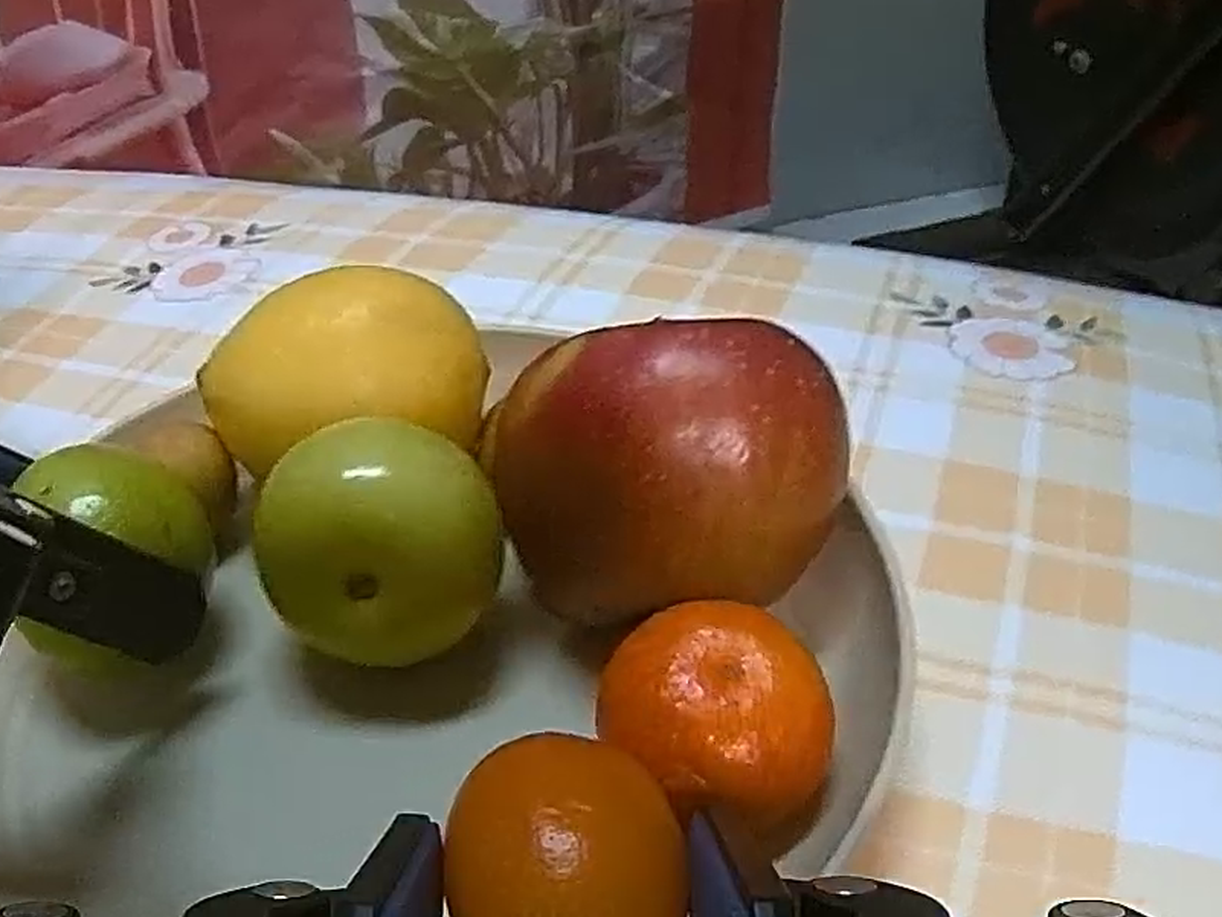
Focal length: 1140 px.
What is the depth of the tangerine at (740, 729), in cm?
18.2
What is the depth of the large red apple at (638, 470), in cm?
20.6
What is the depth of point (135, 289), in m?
0.371
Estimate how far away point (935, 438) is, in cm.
27.7
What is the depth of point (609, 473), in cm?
19.4
